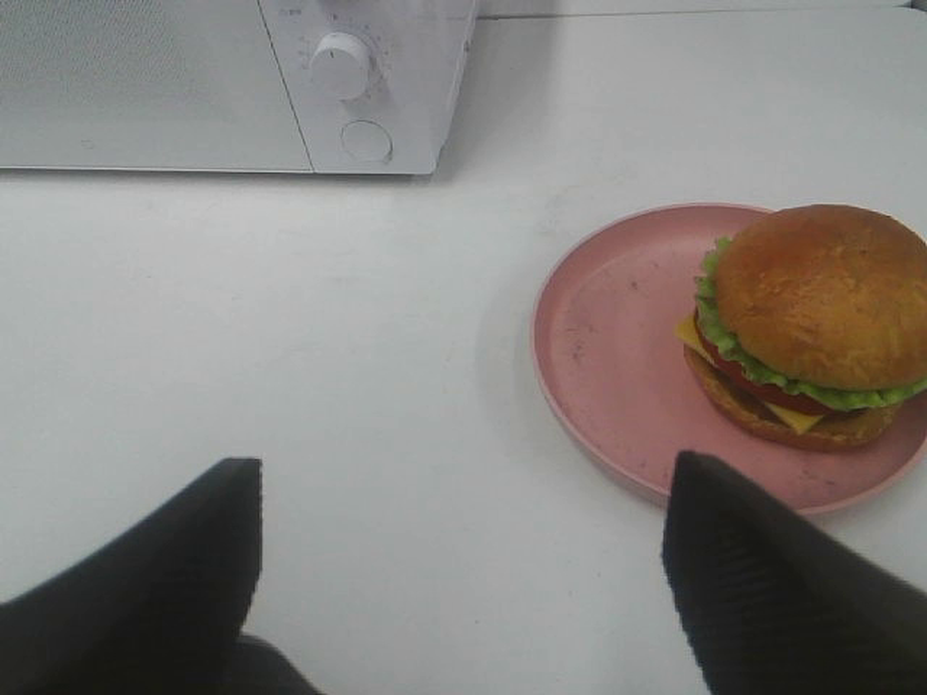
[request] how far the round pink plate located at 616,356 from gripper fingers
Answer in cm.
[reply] Roughly 31.3 cm.
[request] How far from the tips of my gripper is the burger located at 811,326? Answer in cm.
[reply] Around 24.8 cm, I'd say.
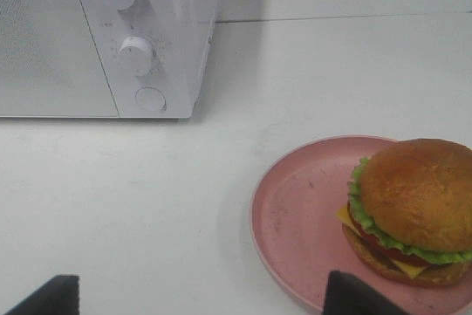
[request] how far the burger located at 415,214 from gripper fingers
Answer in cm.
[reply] Roughly 25.3 cm.
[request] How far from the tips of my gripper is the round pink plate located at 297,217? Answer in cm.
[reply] Around 32.8 cm, I'd say.
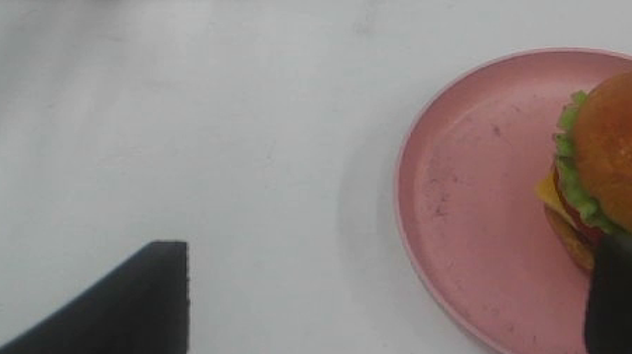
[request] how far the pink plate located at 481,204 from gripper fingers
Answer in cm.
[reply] Roughly 28.1 cm.
